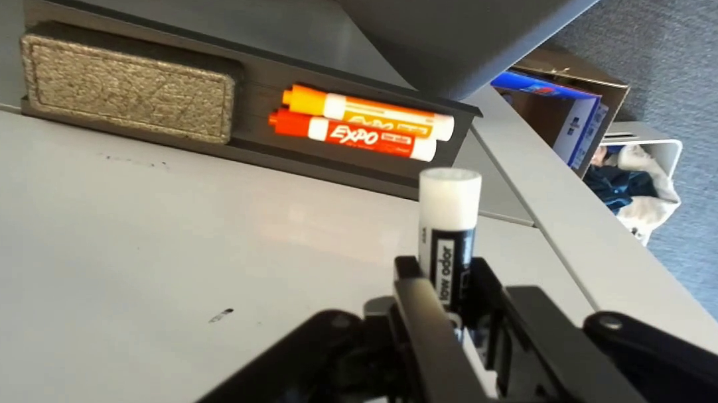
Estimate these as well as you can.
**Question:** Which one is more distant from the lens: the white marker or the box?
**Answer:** the box

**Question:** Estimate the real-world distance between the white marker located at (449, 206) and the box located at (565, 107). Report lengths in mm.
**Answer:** 1108 millimeters

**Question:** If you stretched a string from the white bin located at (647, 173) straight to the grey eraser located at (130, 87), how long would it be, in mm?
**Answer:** 1372 millimeters

